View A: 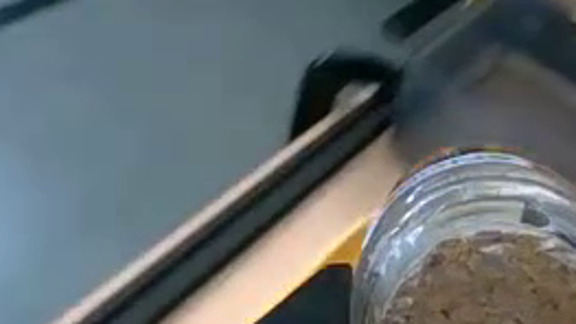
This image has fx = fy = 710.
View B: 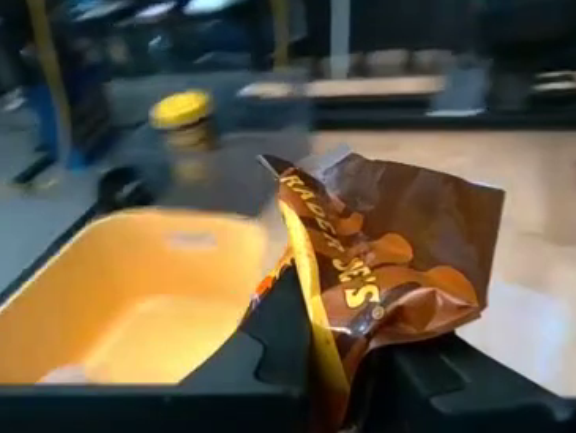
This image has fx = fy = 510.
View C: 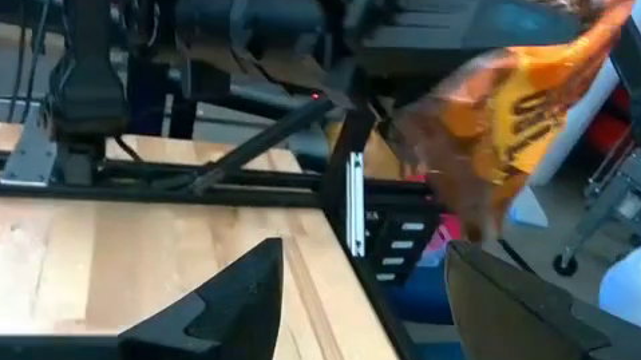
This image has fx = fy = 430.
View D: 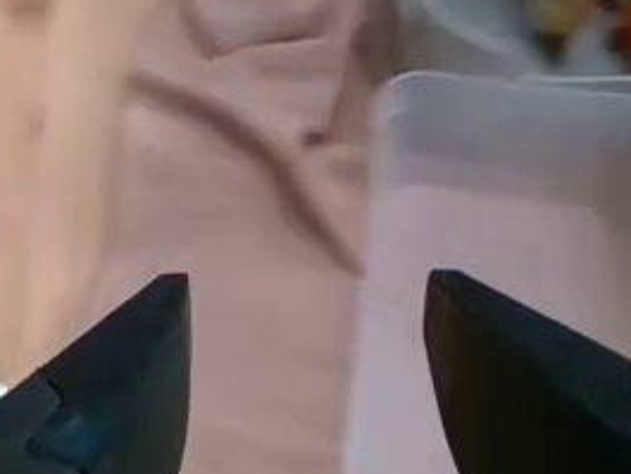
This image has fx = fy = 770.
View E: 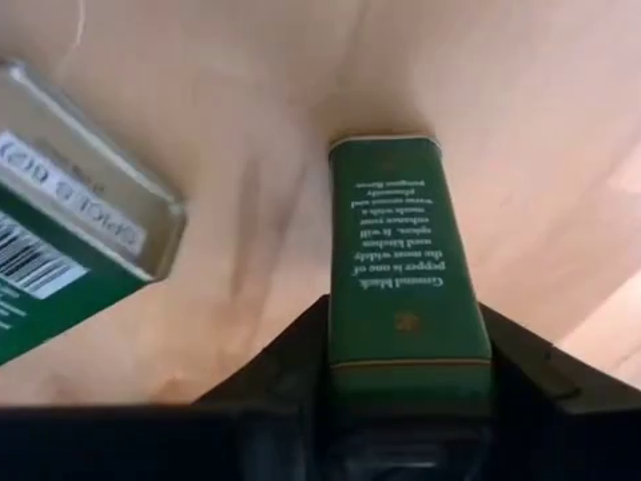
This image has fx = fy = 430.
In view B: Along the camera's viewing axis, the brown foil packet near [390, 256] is 0.08 m out.
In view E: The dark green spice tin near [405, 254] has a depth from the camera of 0.09 m.
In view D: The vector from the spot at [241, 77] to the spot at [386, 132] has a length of 0.09 m.
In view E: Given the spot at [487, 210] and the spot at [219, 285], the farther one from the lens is the spot at [219, 285].
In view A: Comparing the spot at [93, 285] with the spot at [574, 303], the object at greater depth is the spot at [93, 285].
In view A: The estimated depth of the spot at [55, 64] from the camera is 1.84 m.
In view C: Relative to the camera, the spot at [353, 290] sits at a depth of 0.57 m.
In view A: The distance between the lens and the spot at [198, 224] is 0.39 m.
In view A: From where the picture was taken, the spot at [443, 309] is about 0.08 m away.
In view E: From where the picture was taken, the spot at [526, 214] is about 0.14 m away.
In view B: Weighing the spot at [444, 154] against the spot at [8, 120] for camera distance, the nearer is the spot at [444, 154].
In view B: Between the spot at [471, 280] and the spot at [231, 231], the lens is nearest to the spot at [471, 280].
